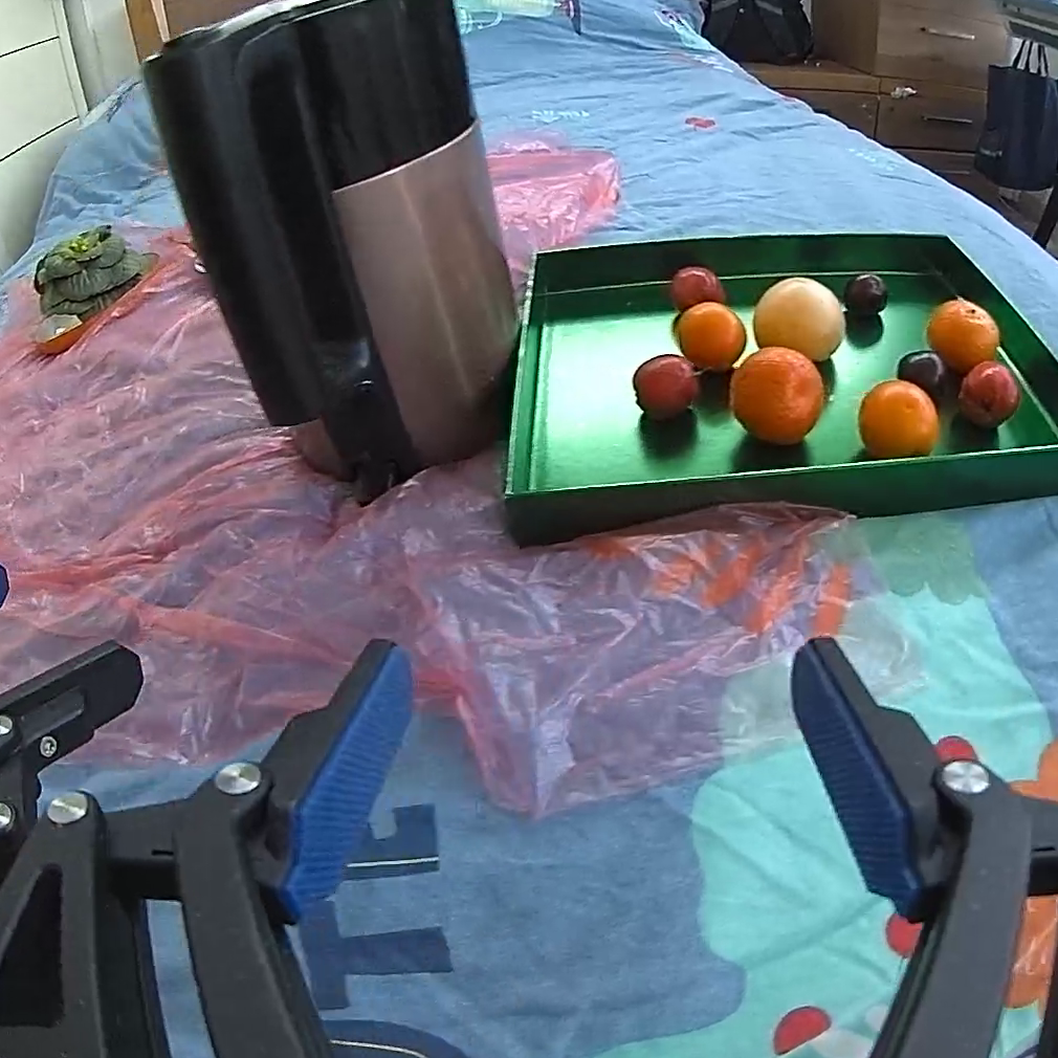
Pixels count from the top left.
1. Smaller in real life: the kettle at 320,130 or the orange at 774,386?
The orange.
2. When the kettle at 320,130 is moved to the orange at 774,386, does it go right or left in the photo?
Right.
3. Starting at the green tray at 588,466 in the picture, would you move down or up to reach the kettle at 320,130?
Up.
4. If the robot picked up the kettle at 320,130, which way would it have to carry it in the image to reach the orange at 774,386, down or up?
Down.
